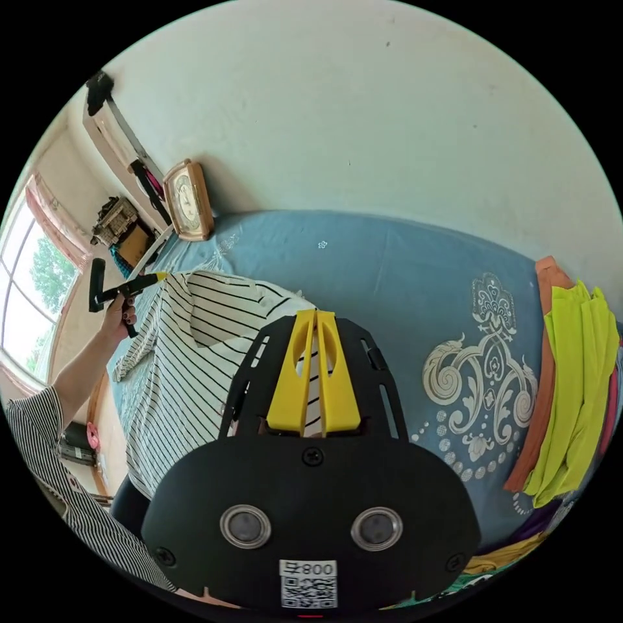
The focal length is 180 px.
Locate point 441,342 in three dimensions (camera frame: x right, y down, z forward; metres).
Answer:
(0.242, 0.049, 0.294)

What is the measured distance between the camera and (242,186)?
645mm

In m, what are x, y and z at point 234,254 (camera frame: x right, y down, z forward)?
(-0.298, -0.234, 0.625)

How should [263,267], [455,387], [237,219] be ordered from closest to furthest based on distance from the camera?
1. [455,387]
2. [263,267]
3. [237,219]

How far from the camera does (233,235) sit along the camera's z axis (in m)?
0.701

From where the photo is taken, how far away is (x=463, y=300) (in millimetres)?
311

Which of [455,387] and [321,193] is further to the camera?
[321,193]

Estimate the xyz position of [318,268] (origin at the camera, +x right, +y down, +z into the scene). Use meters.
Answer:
(0.013, -0.126, 0.462)

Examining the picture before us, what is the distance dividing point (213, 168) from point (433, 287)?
0.976m

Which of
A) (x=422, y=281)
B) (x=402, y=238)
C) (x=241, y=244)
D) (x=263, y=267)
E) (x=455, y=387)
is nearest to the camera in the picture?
(x=455, y=387)

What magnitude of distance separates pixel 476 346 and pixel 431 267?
205 mm

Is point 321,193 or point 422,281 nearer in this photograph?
point 422,281

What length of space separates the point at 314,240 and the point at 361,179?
234mm

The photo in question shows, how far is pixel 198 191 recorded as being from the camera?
2.070 ft

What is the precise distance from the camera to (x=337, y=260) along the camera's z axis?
45.5 centimetres

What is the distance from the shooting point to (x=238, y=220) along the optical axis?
75.8 centimetres

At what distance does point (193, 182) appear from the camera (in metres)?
0.589

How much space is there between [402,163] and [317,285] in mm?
398

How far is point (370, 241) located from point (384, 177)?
7.73 inches

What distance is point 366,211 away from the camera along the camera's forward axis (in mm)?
514

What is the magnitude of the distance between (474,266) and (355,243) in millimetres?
321

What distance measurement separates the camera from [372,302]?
375 mm

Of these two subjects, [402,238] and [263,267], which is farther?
[263,267]
